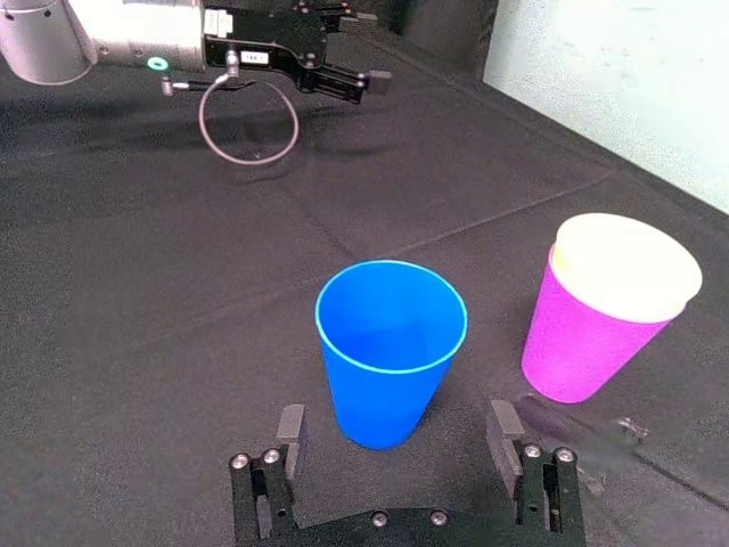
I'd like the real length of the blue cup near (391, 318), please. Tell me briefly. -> Probably 8.5 cm.
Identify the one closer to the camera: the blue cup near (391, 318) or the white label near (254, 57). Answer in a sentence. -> The blue cup is nearer.
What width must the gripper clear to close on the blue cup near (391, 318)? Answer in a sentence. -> My estimate is 5.8 cm.
